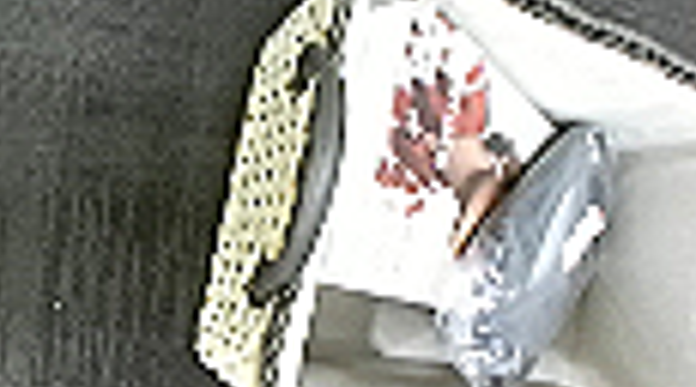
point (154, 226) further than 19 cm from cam Yes.
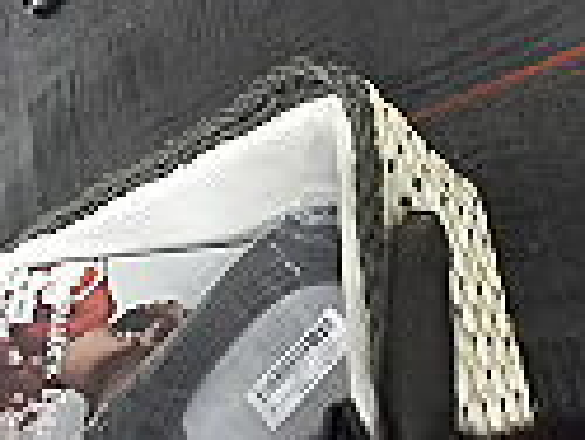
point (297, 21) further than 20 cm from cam Yes.
